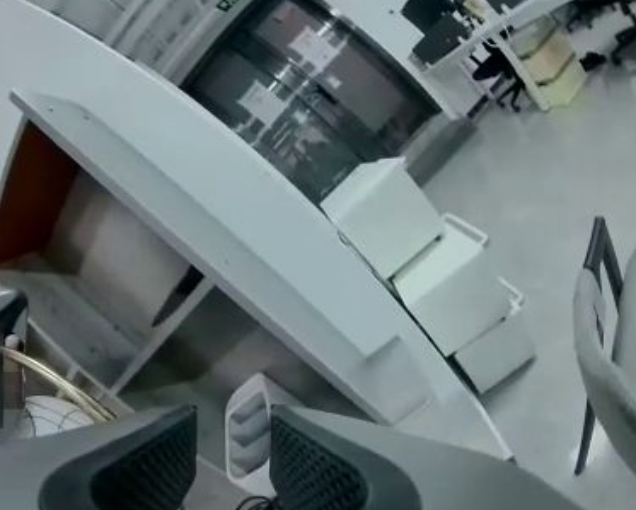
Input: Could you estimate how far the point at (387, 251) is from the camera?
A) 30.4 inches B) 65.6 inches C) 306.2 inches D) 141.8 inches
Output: A)
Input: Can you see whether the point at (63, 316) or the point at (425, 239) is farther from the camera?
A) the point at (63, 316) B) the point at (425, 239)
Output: B)
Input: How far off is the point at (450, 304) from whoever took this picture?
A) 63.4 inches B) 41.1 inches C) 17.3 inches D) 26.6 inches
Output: D)
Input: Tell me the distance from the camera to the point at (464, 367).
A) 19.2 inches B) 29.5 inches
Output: B)
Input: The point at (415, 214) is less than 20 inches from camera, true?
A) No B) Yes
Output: A)
